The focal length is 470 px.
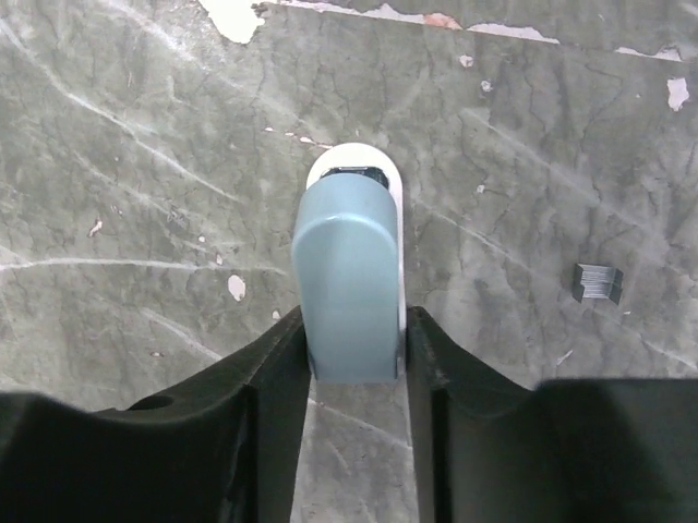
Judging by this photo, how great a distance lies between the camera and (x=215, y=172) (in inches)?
5.65

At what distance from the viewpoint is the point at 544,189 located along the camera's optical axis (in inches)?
5.41

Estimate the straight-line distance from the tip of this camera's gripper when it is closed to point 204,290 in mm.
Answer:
51

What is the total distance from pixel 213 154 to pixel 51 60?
51mm

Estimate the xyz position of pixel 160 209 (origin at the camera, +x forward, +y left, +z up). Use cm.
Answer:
(14.8, 5.7, 1.6)

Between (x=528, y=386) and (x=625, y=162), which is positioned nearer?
(x=625, y=162)

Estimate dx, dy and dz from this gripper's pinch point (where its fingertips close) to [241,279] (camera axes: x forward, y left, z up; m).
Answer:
(0.003, 0.037, 0.012)

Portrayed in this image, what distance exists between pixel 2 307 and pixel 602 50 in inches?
7.93

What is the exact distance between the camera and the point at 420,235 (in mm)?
145

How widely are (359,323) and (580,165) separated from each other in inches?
3.19

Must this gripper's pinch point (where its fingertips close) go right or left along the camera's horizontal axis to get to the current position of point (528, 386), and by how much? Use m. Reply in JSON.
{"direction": "right", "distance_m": 0.058}

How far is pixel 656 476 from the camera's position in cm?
2.9

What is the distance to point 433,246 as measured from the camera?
0.14 m

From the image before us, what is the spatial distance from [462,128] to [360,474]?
0.12 metres

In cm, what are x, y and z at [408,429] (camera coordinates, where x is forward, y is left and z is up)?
(16.4, -2.1, -5.9)

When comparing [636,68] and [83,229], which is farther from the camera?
[83,229]

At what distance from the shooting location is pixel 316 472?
0.17 metres

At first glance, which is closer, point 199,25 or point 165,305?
point 199,25

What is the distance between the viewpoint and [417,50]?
129mm

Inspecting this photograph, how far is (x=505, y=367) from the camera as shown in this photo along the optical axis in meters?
0.16

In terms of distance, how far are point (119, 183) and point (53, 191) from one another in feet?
0.07

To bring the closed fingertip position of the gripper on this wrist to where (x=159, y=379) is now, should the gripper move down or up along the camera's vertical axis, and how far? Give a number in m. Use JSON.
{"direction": "down", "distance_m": 0.023}

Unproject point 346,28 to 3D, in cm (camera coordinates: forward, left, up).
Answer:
(12.9, 0.1, 6.4)

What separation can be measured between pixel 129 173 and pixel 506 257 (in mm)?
118

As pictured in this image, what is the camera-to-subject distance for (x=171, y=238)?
0.15 meters
